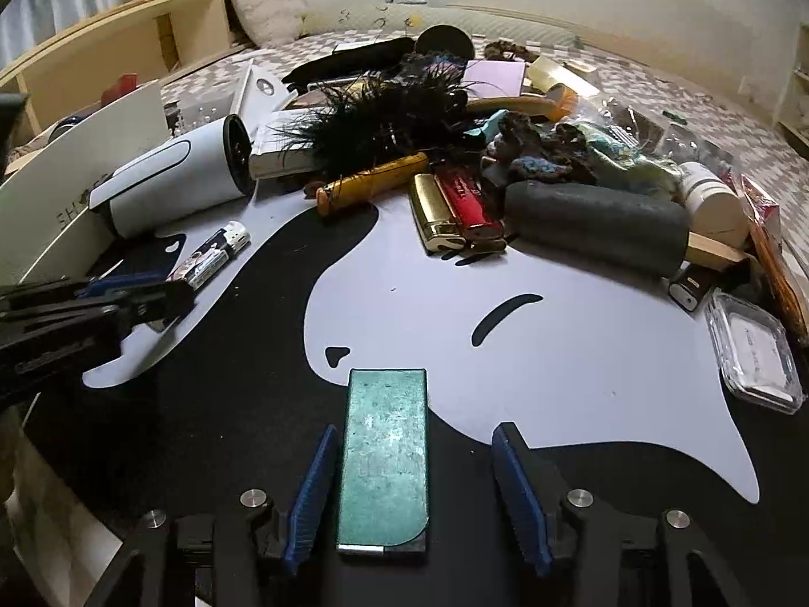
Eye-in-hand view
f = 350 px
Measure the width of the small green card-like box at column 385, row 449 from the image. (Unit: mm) Looks like 27mm.
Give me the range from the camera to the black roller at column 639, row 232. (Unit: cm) It's 15.3cm away.
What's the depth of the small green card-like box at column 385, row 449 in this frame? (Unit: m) 0.109m or so.
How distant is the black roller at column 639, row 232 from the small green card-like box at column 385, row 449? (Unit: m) About 0.163m, straight-line.
